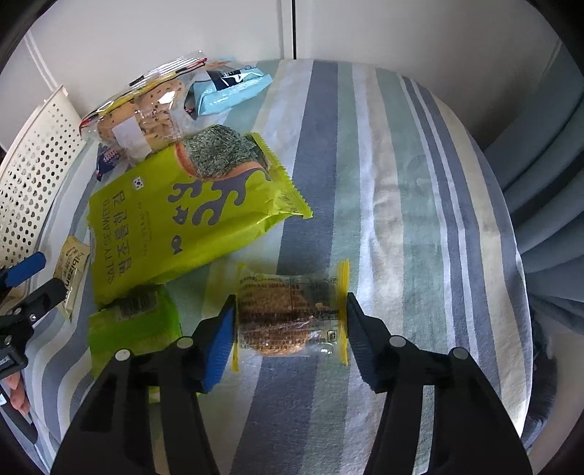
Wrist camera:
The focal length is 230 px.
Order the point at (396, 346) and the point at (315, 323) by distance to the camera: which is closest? The point at (396, 346).
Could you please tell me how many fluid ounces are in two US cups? There are 16 US fluid ounces in two US cups.
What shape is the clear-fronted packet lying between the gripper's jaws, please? It is roughly square.
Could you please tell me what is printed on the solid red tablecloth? The cloth isn't solid red; it has stripes in blue, grey-green and cream tones.
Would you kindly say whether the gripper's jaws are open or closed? The gripper's jaws are open, with a gap between them.
